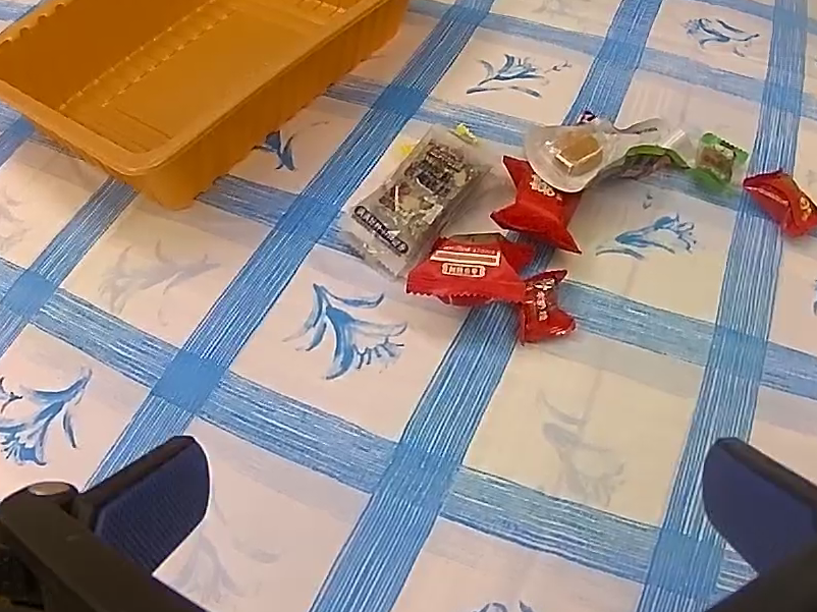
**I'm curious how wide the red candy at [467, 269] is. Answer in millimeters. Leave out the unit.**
32

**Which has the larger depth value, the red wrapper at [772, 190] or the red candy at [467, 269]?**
red wrapper

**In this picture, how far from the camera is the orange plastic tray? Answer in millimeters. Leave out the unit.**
501

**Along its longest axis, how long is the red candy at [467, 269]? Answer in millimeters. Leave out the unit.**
46

